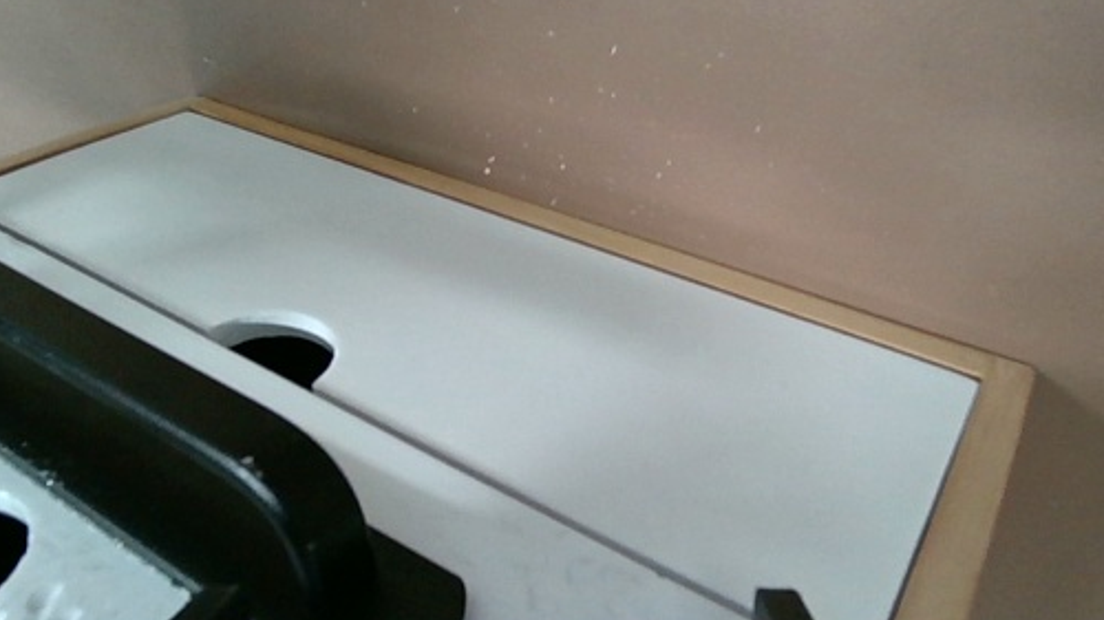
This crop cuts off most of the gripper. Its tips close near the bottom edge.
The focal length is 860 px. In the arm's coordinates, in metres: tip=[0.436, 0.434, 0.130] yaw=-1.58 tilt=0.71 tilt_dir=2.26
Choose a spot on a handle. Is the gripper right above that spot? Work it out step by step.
Handle: at (396, 610)
Spot straight below the gripper: (505, 605)
Offset right in the image ≈ -0.010 m
Offset up in the image ≈ 0.011 m
Image right, in the arm's axes = (cos(yaw), sin(yaw)) = (cos(-1.58), sin(-1.58)) = (-0.009, -1.000)
Image up, in the arm's axes = (-sin(yaw), cos(yaw)) = (1.000, -0.009)
Move = offset right × image right + offset up × image up = -0.010 × (-0.009, -1.000) + 0.011 × (1.000, -0.009) = (0.011, 0.010) m
Goal = tip + move = (0.436, 0.434) + (0.011, 0.010) = (0.447, 0.444) m
Length of the move = √(0.011² + 0.010²) = 0.015 m
Lined up (within 0.02 m)? 0.015 < 0.02, so yes
